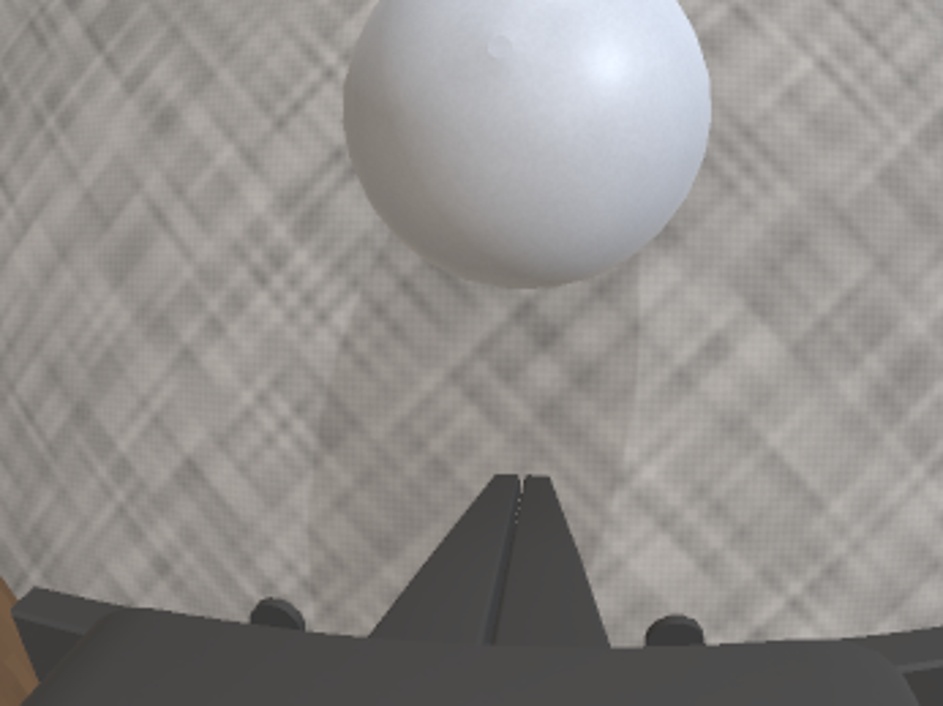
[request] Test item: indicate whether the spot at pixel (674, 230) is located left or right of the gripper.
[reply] Right.
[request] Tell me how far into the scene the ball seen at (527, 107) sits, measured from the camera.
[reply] 10.0 centimetres.
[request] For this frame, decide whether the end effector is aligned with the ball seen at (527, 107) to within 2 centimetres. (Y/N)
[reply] N.
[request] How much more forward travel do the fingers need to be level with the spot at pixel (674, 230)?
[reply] 6.4 centimetres.
